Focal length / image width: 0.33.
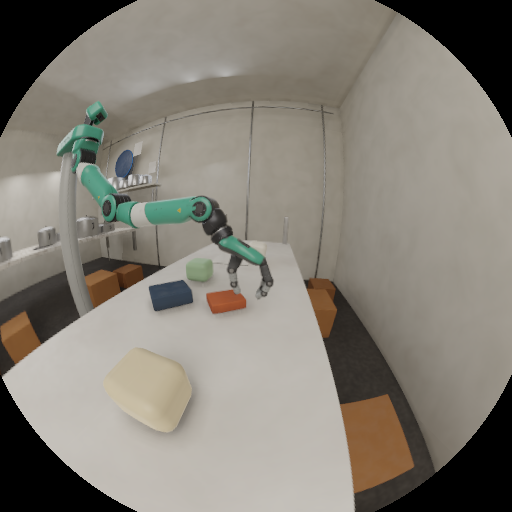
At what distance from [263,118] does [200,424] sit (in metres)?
3.489

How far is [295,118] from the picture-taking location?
2.259 m

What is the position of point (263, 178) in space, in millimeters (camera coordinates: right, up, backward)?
(125, 1288, -2624)

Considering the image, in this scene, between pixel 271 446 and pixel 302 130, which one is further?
pixel 302 130

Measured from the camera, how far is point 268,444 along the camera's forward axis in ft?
0.511

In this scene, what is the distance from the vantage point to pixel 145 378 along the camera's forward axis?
172 millimetres

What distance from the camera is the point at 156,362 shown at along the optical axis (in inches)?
8.27

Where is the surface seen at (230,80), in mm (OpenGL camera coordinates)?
(-399, 2745, -1616)

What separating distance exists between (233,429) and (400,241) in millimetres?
1660

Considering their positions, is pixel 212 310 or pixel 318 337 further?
pixel 212 310

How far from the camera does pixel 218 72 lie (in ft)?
4.571

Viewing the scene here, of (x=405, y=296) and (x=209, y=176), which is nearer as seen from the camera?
(x=405, y=296)

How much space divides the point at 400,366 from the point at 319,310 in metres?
0.928

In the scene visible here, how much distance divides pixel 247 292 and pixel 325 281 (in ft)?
5.928

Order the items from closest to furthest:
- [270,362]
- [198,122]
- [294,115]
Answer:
[270,362] → [294,115] → [198,122]

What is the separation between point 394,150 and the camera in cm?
101.2

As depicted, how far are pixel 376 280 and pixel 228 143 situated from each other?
3043mm

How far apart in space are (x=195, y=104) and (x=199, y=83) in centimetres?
69.3

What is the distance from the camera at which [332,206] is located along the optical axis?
2.590 m

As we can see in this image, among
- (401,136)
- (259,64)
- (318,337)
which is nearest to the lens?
(318,337)

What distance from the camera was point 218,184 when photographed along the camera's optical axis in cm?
273.5

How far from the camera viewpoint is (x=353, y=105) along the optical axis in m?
1.538

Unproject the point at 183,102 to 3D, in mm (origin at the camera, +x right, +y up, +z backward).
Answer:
(-1374, 2908, -2071)
